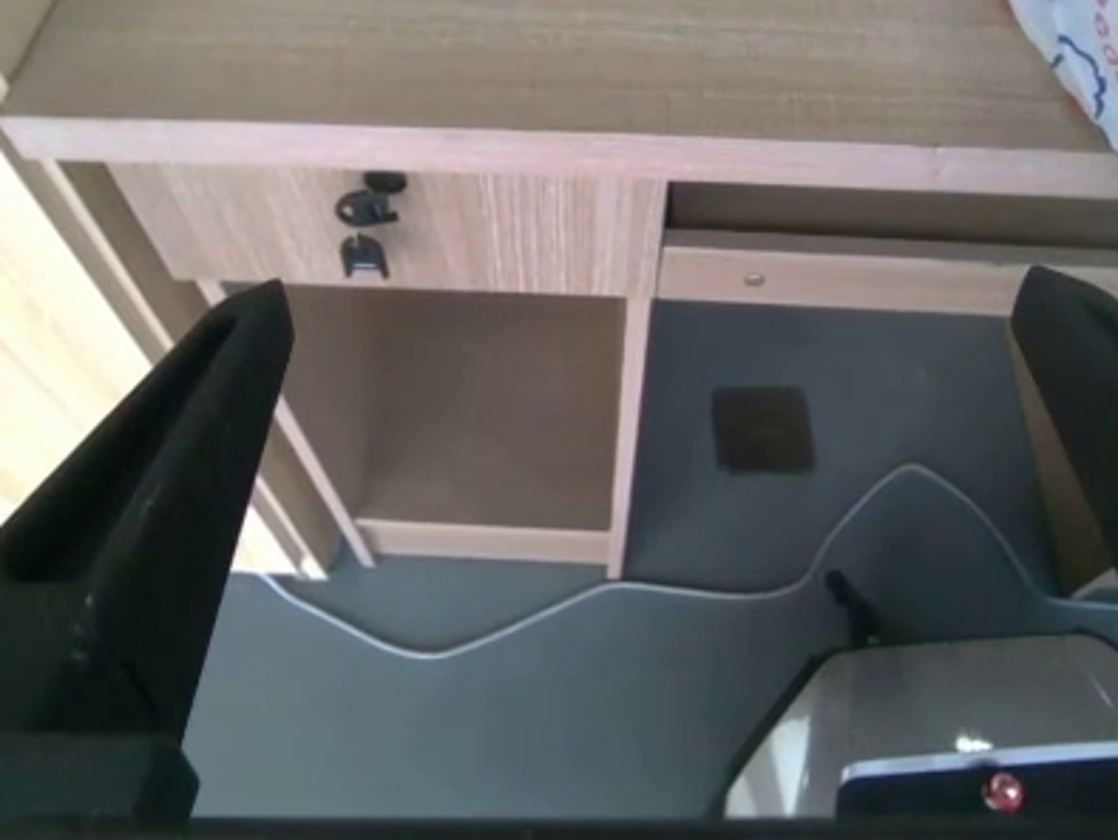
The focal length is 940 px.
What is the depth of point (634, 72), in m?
0.443
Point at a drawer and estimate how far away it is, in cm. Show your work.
Pixel: (495, 234)
Edge pixels: (141, 220), (660, 239)
Size in the image = √((660 - 141)² + (239 - 220)²) = 519 px
Actual size ≈ 28.2 cm
Depth = focal length · actual size / size in the image = 940 · 28.2 / 519 = 51.1 cm
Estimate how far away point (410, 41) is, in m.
0.454
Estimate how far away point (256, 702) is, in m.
0.958
